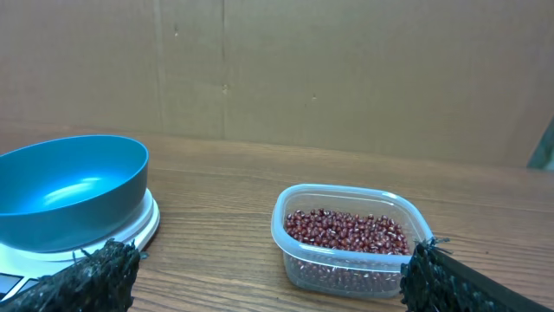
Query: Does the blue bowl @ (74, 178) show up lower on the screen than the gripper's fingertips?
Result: No.
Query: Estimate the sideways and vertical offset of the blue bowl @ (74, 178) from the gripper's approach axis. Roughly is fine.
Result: Left 268 mm and down 111 mm.
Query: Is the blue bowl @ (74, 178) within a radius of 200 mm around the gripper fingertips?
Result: No.
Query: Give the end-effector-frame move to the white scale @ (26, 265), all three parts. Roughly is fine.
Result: Left 248 mm, down 145 mm and forward 133 mm.
